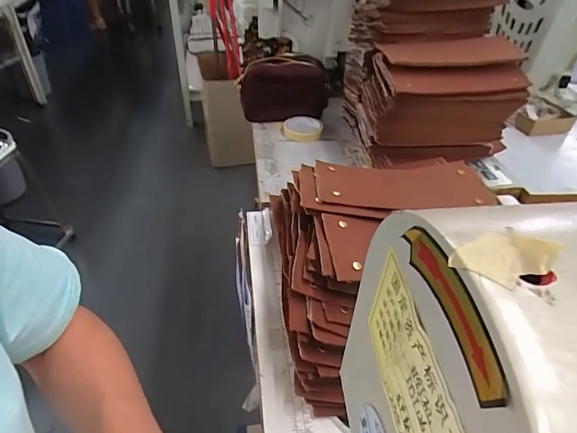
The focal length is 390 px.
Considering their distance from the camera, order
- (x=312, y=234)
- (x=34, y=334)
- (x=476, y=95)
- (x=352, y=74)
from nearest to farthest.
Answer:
(x=34, y=334) < (x=312, y=234) < (x=476, y=95) < (x=352, y=74)

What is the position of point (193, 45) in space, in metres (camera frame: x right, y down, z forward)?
(-0.542, -0.976, 2.238)

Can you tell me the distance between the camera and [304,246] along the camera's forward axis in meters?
0.51

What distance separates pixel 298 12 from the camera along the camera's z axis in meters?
0.91

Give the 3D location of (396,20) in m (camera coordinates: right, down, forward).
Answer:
(0.193, -0.352, 0.703)

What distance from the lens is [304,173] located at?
60.2 cm

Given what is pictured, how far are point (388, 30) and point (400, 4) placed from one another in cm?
4.5

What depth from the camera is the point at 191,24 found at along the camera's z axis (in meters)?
2.40

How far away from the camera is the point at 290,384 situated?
469 mm

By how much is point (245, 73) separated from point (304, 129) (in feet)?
0.57

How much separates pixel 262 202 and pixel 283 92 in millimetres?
289

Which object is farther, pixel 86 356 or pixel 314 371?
pixel 314 371

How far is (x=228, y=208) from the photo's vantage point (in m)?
2.00

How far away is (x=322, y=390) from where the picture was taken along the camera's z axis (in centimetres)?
43.6

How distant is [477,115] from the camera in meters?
0.71

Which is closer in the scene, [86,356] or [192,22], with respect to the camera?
[86,356]

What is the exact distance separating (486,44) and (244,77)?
18.49 inches

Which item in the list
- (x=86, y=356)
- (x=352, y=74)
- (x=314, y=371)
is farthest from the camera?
(x=352, y=74)

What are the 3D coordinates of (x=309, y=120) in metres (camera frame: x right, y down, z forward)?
(0.048, -0.219, 0.896)

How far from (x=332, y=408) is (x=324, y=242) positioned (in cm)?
18.9

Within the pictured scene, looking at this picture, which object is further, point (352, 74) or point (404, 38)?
point (352, 74)

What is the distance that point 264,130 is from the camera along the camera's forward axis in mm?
896

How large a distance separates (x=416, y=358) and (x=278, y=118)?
826mm
